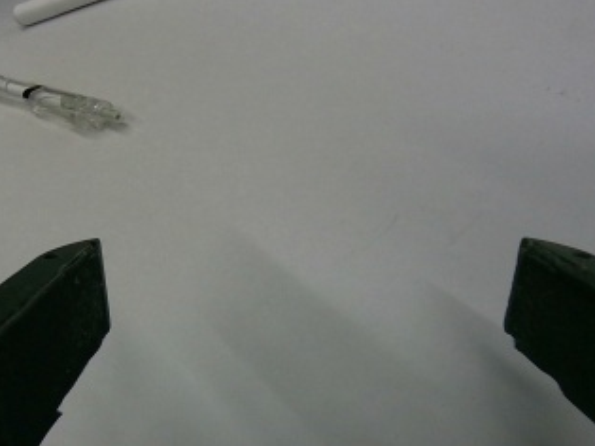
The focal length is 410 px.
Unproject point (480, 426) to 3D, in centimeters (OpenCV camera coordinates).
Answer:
(4.5, 5.0, 10.4)

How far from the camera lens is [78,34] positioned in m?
0.24

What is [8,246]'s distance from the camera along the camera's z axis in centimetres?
15.7

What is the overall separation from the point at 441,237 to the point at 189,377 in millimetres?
88

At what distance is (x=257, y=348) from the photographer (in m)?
0.12

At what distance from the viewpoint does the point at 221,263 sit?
139 mm

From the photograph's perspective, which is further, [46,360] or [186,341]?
[186,341]

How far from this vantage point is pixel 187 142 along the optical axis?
0.17 meters

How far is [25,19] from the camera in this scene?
25.6 centimetres

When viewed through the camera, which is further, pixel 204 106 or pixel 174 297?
pixel 204 106

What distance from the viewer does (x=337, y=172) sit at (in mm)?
152

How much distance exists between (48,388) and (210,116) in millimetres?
137

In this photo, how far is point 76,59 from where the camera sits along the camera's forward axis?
225 mm

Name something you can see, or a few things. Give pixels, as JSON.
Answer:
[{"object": "clear pen", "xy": [31, 93]}]

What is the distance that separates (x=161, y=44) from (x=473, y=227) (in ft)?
0.60

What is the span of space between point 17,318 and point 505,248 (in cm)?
12.5

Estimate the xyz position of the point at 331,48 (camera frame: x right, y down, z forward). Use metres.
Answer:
(0.016, -0.081, 0.192)
